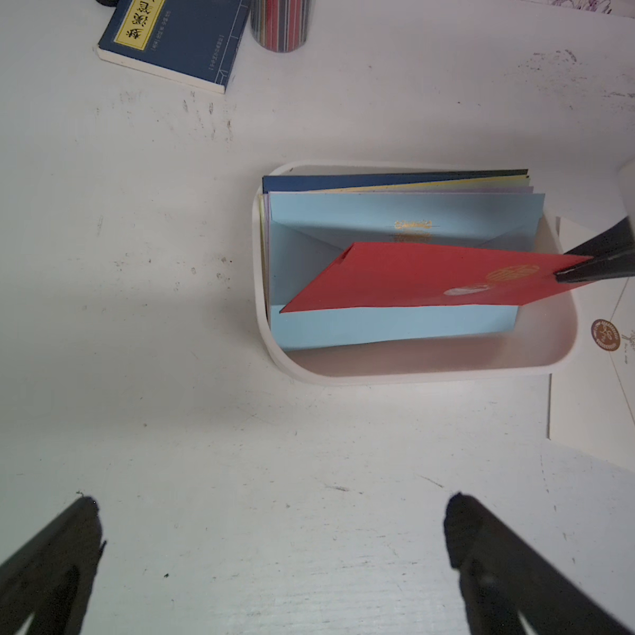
If the red envelope at (441,276) were nudged slightly leftward in the image, would it get farther sideways from the brown seal at (603,329)? Answer: Yes
Sliding the red envelope at (441,276) straight sideways in the image until it meets the light blue envelope at (317,223), which direction would it travel: right or left? Answer: Left
Someone faces the lens and wants the light blue envelope at (317,223). Starting from the brown seal at (603,329), which way should they reach, their left or right? Answer: Right
